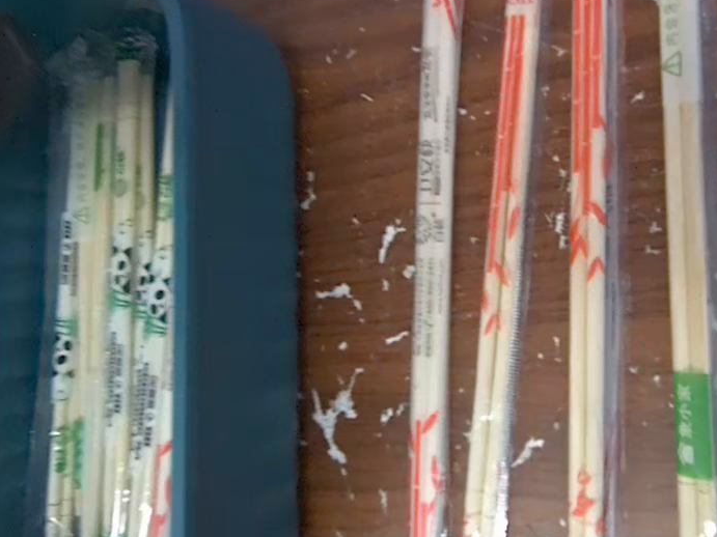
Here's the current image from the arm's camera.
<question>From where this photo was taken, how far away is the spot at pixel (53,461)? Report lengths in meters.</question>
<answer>0.335 m</answer>
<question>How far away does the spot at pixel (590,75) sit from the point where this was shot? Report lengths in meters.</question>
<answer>0.214 m</answer>
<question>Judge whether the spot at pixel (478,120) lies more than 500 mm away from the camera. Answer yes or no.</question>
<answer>no</answer>
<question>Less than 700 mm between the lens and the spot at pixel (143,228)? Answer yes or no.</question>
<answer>yes</answer>
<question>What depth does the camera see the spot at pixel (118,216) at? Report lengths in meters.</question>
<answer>0.320 m</answer>
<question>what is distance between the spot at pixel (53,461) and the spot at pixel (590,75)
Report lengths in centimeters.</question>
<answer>27.3 cm</answer>
